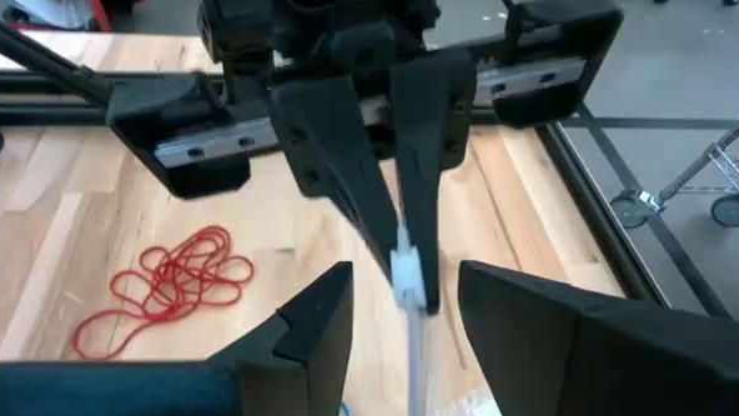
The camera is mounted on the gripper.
Compute the depth of pixel 655,264 in camera coordinates.
[a] 929.7 cm [b] 132.8 cm [c] 486.0 cm [d] 254.0 cm
Answer:
[b]
Pixel 587,108 is less than 100 cm from camera, true?
[a] No [b] Yes
Answer:
[a]
Looking at this photo, would you say pixel 345,58 is nearer to the camera than pixel 450,325?
[a] Yes [b] No
Answer:
[a]
Which of these is closer to the viewer: pixel 456,84 or pixel 633,89?
[a] pixel 456,84 [b] pixel 633,89
Answer:
[a]
Depth to pixel 512,392, please.
[a] 7.7 cm [b] 11.6 cm
Answer:
[a]
Let me check the distance from pixel 345,58 to pixel 512,392.
[a] 11.9 cm [b] 8.3 cm
Answer:
[a]
